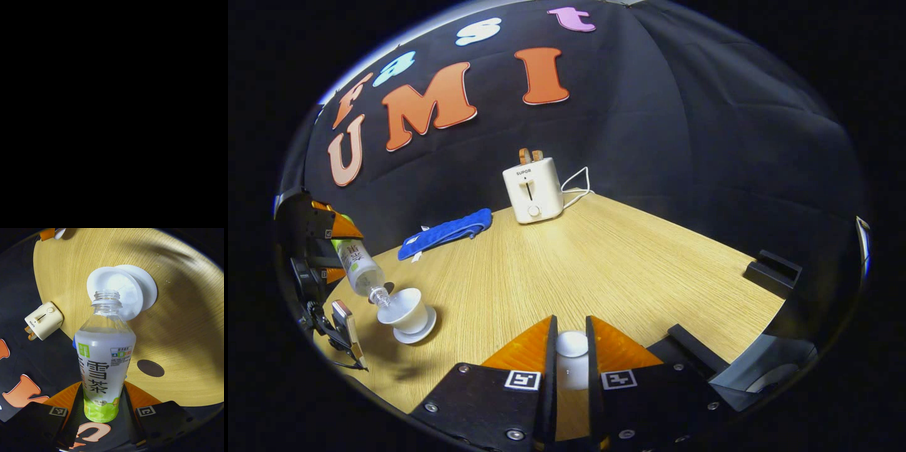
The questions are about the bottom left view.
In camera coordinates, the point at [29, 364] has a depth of 0.436 meters.
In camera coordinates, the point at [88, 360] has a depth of 0.083 meters.
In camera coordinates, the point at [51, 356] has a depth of 0.527 meters.
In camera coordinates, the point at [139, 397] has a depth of 0.095 meters.
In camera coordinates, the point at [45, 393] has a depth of 0.406 meters.
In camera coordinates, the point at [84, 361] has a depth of 0.086 meters.
